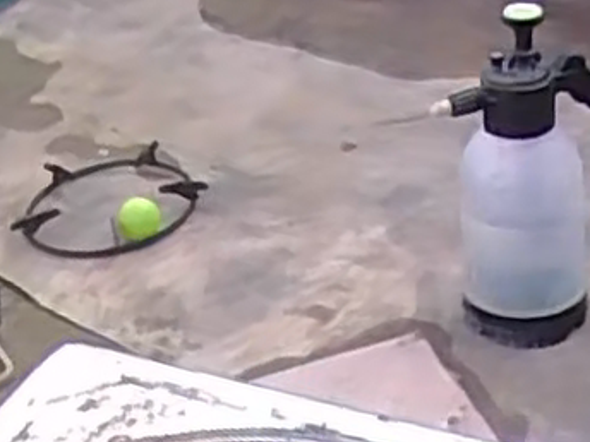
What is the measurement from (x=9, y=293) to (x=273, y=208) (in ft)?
1.09

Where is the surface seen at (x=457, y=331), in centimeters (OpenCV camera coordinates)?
(16.4, 11.1, 114.1)

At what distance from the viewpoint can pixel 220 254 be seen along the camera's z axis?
1340 millimetres

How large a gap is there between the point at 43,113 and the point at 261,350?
704mm

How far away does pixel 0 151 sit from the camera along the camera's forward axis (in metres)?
1.62

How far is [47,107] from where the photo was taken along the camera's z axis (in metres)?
1.74

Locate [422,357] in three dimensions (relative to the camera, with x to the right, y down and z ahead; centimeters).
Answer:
(12.7, 13.4, 112.2)

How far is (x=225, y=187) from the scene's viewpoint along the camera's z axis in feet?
4.82

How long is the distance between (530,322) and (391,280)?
177mm

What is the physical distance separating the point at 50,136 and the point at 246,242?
47.0 cm

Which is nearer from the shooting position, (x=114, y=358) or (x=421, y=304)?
(x=114, y=358)

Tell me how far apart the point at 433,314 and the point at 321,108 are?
0.57 m

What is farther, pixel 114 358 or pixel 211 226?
pixel 211 226

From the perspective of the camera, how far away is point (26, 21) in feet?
6.79

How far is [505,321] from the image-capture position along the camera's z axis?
113.7 centimetres

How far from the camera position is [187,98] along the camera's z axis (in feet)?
5.52

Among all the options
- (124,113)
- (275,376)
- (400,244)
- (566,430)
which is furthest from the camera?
(124,113)

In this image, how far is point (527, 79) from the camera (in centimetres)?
103.1

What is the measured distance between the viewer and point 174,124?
1648mm

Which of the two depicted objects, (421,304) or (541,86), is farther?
(421,304)

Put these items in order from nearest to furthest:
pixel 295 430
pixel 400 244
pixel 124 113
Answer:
pixel 295 430
pixel 400 244
pixel 124 113

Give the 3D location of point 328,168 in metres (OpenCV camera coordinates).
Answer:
(0.044, -0.070, 1.486)

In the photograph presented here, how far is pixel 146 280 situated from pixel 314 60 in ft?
1.99
